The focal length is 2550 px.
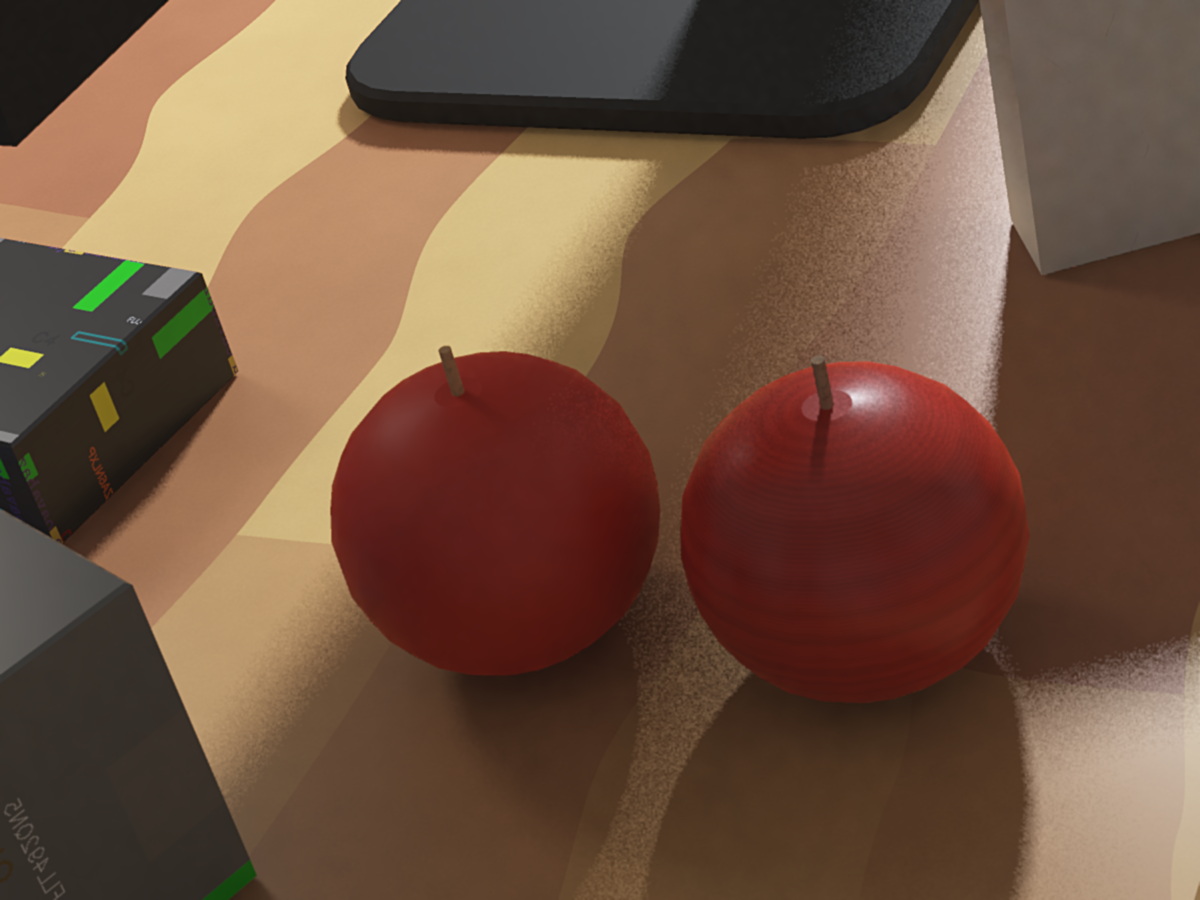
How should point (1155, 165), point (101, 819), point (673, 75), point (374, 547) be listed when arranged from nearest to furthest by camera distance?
point (101, 819)
point (374, 547)
point (1155, 165)
point (673, 75)

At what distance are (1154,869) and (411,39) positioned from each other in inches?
14.57

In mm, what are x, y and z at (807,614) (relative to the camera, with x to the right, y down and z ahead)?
(36, 29, 444)

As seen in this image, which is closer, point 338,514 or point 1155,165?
point 338,514

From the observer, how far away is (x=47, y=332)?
590 mm

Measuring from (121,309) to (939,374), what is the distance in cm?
18.9

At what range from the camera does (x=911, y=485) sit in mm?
442

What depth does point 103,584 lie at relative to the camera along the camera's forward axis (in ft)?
1.420

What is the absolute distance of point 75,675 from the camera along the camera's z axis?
0.430 m

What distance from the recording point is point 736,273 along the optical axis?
1.977 ft

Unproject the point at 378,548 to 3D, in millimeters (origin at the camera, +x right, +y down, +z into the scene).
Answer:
(-41, 18, 475)

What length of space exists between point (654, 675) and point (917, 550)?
3.00 inches

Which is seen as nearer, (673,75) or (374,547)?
(374,547)

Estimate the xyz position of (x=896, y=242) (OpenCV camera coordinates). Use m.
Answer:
(0.070, -0.049, 0.598)

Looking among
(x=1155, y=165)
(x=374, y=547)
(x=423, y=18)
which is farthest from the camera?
(x=423, y=18)

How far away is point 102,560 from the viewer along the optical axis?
56.6 centimetres

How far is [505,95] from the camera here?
0.677 m

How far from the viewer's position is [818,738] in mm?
473

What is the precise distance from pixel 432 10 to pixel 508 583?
0.299 meters

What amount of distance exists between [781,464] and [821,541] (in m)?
0.016

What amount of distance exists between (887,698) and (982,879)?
0.040 m

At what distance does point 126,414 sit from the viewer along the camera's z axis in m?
0.584

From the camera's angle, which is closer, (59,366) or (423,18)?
(59,366)
